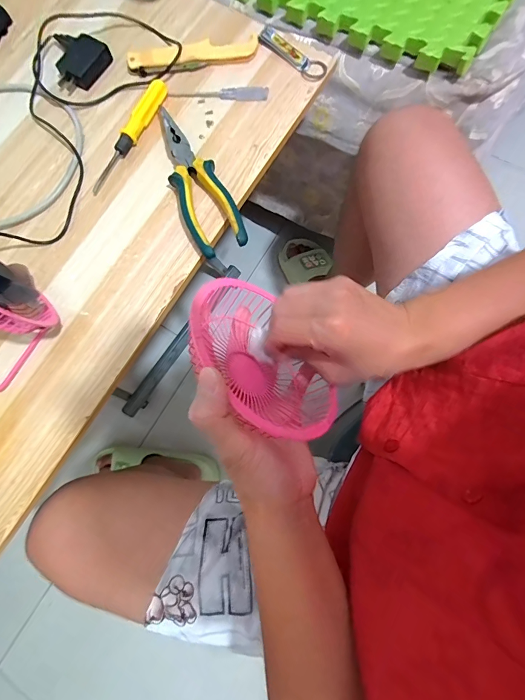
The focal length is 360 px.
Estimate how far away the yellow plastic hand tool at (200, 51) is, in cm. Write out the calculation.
Opposite edges: (127, 62), (257, 46)
Physical size across the line of sight ≈ 15.8 cm
Size in pixels = √((257 − 127)² + (62 − 46)²) = 131 px
Depth = focal length × physical size ÷ size in pixels = 360 × 15.8 ÷ 131 = 43.4 cm
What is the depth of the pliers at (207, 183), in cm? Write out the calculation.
Opposite edges: (162, 107), (244, 246)
Physical size across the line of sight ≈ 17.5 cm
Size in pixels = √((244 − 162)² + (246 − 107)²) = 161 px
Depth = focal length × physical size ÷ size in pixels = 360 × 17.5 ÷ 161 = 39.1 cm
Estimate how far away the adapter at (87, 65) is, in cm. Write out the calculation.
Opposite edges: (56, 62), (112, 62)
Physical size across the line of sight ≈ 6.6 cm
Size in pixels = 112 − 56 = 56 px
Depth = focal length × physical size ÷ size in pixels = 360 × 6.6 ÷ 56 = 42.4 cm
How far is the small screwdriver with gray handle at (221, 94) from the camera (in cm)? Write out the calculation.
Opposite edges: (168, 94), (268, 94)
Physical size across the line of sight ≈ 11.8 cm
Size in pixels = 268 − 168 = 100 px
Depth = focal length × physical size ÷ size in pixels = 360 × 11.8 ÷ 100 = 42.5 cm
